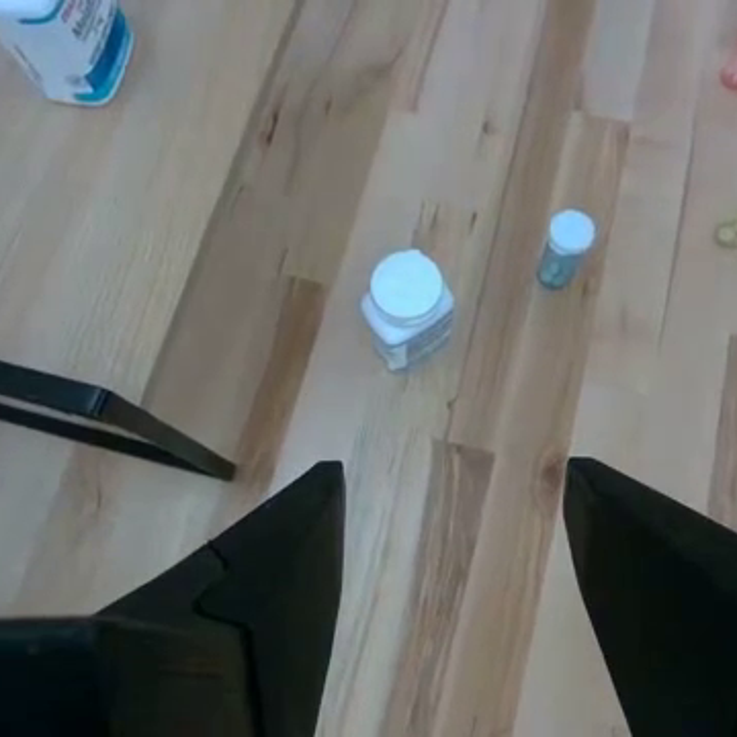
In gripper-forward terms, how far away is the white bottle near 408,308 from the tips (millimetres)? 253 millimetres
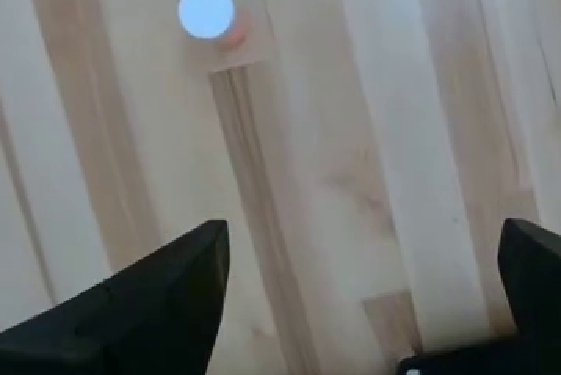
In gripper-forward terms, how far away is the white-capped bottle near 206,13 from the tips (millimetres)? 152 millimetres
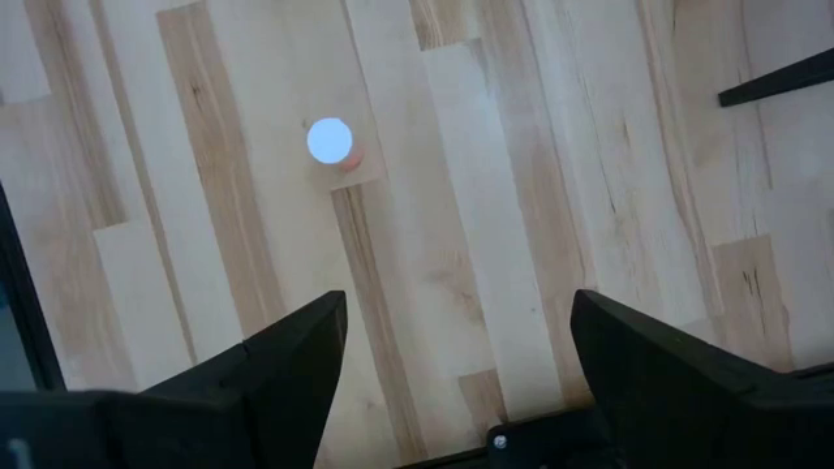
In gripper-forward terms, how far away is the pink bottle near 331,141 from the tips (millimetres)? 152 millimetres
